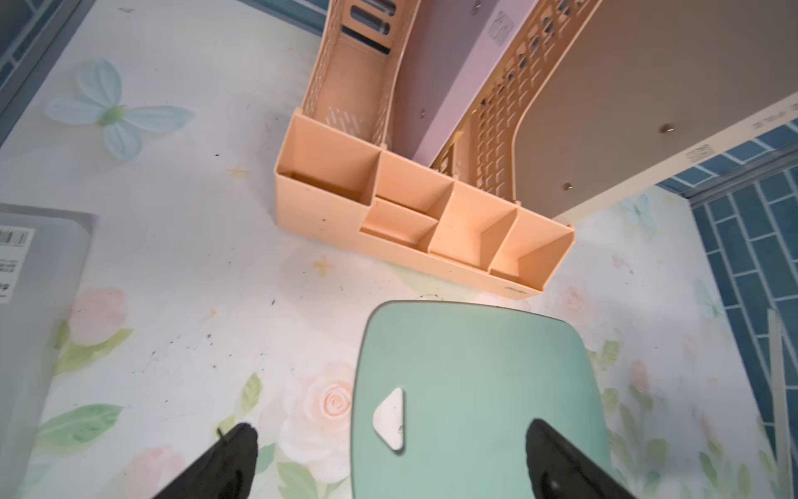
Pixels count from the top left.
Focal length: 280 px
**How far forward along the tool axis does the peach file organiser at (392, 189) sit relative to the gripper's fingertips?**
9.5 in

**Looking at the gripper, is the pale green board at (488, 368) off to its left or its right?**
Right

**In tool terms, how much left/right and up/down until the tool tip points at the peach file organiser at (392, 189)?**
0.1 in to the right, 0.8 in up

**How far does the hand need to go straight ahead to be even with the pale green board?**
7.6 in

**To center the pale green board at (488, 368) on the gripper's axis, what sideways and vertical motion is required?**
4.8 in to the right, 6.7 in down

